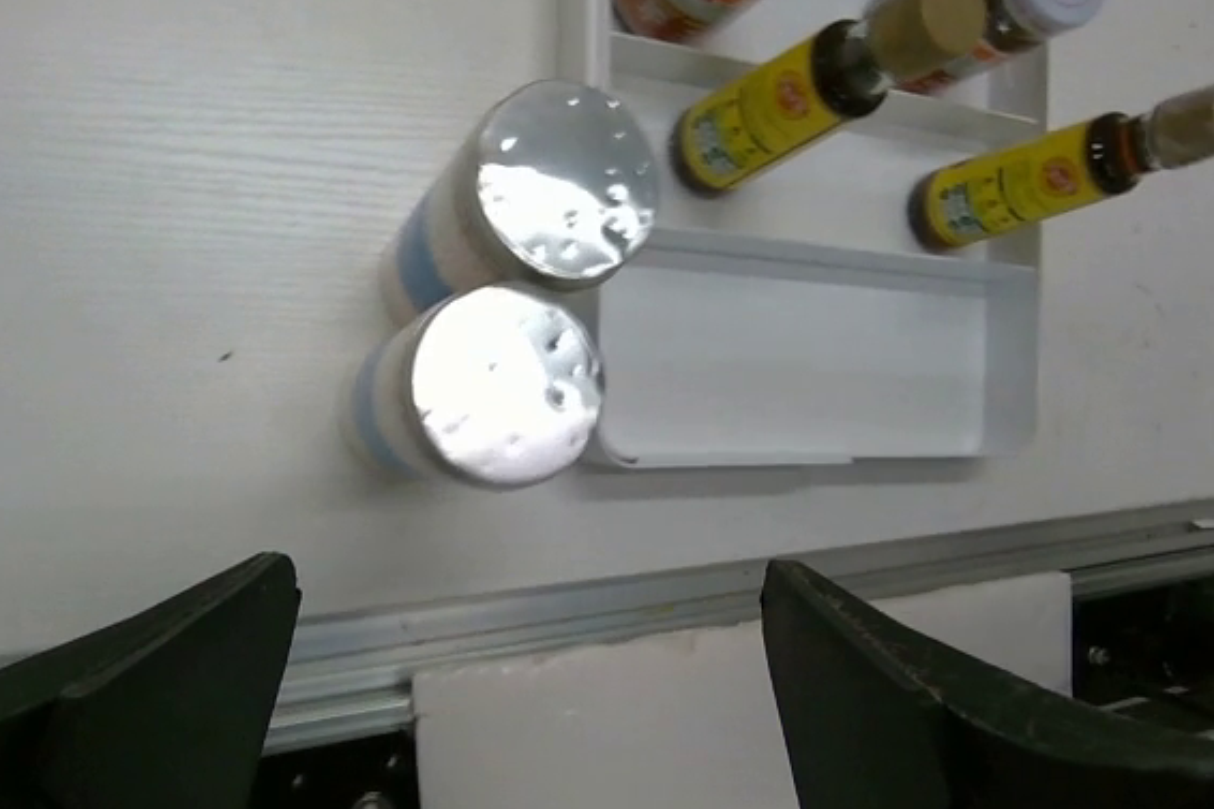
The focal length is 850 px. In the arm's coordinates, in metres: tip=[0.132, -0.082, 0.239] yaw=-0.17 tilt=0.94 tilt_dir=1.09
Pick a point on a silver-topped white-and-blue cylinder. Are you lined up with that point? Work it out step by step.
Silver-topped white-and-blue cylinder: at (550, 194)
Going straight down, the gripper lands at: (337, 516)
Gap right in the image ≈ 0.035 m
Gap up in the image ≈ 0.096 m
Image right, in the arm's axes = (cos(yaw), sin(yaw)) = (cos(-0.17), sin(-0.17)) = (0.986, -0.169)
Image up, in the arm's axes = (-sin(yaw), cos(yaw)) = (0.169, 0.986)
Move = gap right × image right + gap up × image up = 0.035 × (0.986, -0.169) + 0.096 × (0.169, 0.986) = (0.051, 0.089) m
New position = tip + move = (0.132, -0.082) + (0.051, 0.089) = (0.183, 0.007) m
Distance to move = √(0.051² + 0.089²) = 0.103 m
Lined up (within 0.02 m)? 0.103 ≥ 0.02, so no
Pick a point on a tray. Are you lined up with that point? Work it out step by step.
Tray: at (781, 329)
Going straight down, the gripper lands at: (337, 516)
Gap right in the image ≈ 0.221 m
Gap up in the image ≈ 0.094 m
Image right, in the arm's axes = (cos(yaw), sin(yaw)) = (cos(-0.17), sin(-0.17)) = (0.986, -0.169)
Image up, in the arm's axes = (-sin(yaw), cos(yaw)) = (0.169, 0.986)
Move = gap right × image right + gap up × image up = 0.221 × (0.986, -0.169) + 0.094 × (0.169, 0.986) = (0.234, 0.055) m
New position = tip + move = (0.132, -0.082) + (0.234, 0.055) = (0.366, -0.027) m
Distance to move = √(0.234² + 0.055²) = 0.240 m
Lined up (within 0.02 m)? 0.240 ≥ 0.02, so no
